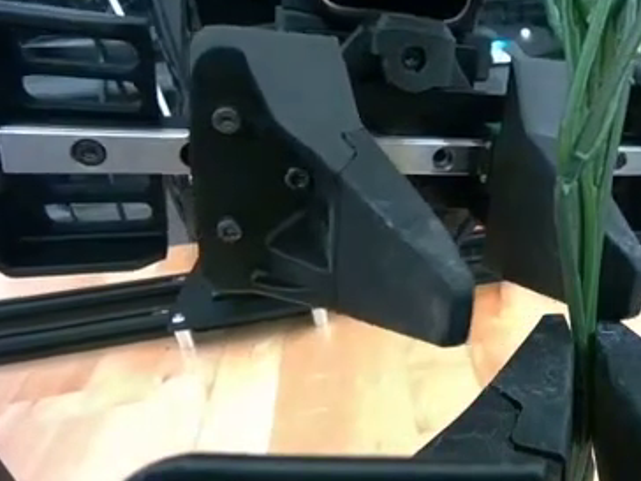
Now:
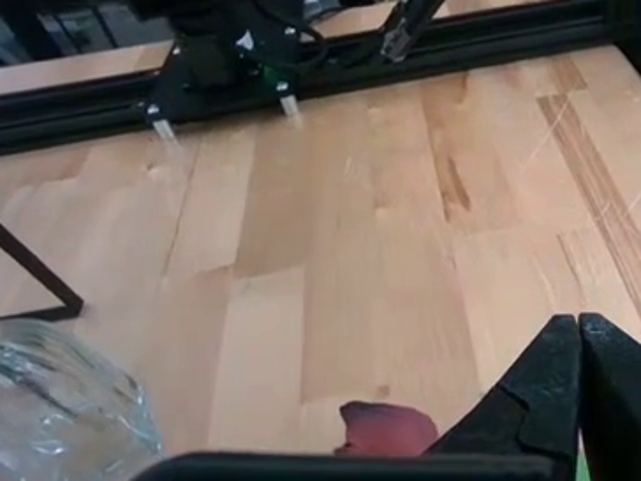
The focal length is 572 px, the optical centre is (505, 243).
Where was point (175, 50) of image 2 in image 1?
[202, 254]
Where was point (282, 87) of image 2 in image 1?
[315, 297]
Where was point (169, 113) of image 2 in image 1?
[194, 321]
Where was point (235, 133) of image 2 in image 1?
[259, 343]
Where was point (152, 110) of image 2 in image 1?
[177, 317]
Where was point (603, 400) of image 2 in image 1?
on the gripper
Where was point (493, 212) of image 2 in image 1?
hidden
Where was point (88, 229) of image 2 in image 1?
[87, 456]
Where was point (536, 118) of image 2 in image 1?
hidden
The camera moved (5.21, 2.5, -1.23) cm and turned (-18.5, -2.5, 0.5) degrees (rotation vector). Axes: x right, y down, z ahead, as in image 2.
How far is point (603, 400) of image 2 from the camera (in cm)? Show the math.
Same point in image 1: it moves with the camera, so can't triangulate
Depth by eye ≈ 8.1 cm
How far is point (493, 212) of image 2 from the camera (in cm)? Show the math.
Same point in image 1: hidden, so can't triangulate
Depth by eye ≈ 39.2 cm
